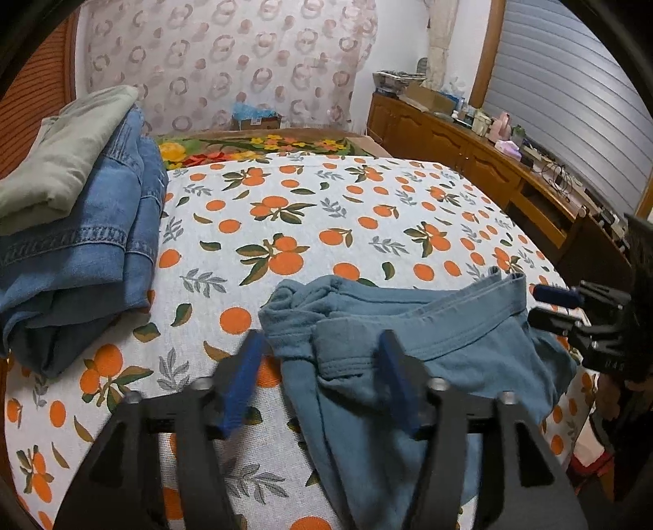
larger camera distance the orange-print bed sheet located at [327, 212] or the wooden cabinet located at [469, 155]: the wooden cabinet
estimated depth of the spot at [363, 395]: 10.7 centimeters
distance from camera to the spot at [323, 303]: 14.9 centimeters
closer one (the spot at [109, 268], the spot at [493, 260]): the spot at [109, 268]
